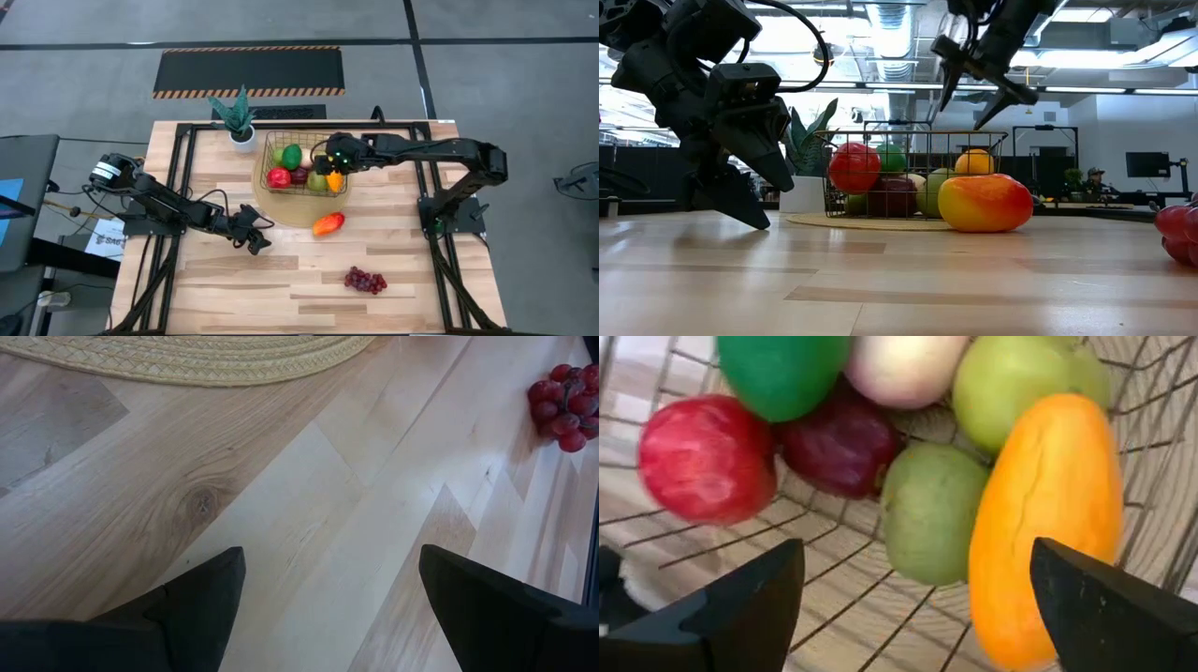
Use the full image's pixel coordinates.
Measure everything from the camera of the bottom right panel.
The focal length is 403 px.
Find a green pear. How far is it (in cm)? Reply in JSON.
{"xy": [928, 511], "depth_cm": 19.9}
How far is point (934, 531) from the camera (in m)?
0.200
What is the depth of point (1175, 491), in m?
0.213
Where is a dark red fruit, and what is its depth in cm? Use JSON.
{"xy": [840, 448], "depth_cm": 22.7}
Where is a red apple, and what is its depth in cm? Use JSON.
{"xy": [706, 459], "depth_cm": 21.0}
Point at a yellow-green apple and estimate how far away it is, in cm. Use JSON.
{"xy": [1025, 367], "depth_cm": 18.1}
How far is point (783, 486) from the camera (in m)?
0.319
